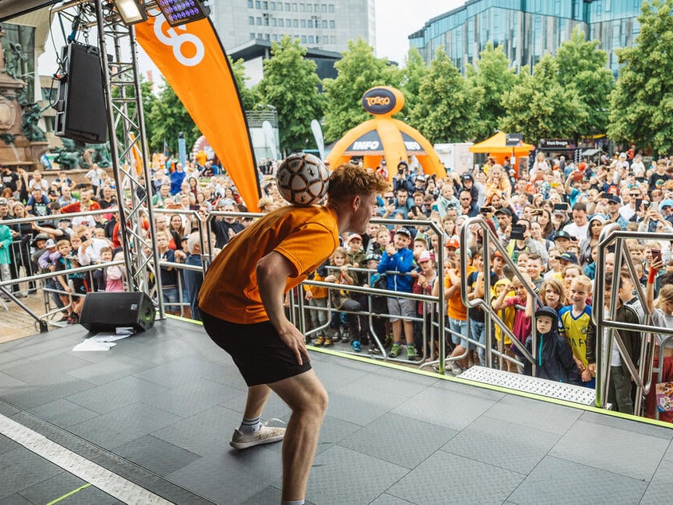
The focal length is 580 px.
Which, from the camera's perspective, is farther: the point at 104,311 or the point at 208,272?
the point at 104,311

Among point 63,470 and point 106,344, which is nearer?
point 63,470

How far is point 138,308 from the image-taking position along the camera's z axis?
6.03 meters

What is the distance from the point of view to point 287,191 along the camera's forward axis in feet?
9.01

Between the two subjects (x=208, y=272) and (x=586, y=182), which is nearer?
(x=208, y=272)

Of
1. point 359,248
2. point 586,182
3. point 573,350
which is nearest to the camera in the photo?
point 573,350

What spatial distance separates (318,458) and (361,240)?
4420 millimetres

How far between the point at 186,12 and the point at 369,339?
439cm

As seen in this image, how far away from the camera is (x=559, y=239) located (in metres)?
7.24

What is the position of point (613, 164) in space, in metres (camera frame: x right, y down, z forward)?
(9.36, -2.97, 19.68)

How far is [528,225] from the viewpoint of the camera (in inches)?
325

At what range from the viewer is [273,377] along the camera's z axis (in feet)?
8.88

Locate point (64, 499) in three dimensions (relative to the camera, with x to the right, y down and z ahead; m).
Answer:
(-1.50, 1.35, 3.13)

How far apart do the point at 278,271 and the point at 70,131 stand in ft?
13.6

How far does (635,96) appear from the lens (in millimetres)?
30749

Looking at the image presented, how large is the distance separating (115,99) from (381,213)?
20.5ft

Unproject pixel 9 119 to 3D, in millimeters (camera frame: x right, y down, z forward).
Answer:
(-11824, -4802, 20601)

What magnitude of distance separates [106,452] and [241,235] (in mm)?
1878

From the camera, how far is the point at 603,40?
68149mm

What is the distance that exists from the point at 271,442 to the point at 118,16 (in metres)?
4.88

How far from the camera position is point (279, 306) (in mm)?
2491

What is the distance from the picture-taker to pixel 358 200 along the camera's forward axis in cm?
275

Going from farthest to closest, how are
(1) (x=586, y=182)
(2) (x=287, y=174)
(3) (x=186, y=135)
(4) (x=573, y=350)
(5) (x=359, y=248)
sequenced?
(3) (x=186, y=135) → (1) (x=586, y=182) → (5) (x=359, y=248) → (4) (x=573, y=350) → (2) (x=287, y=174)
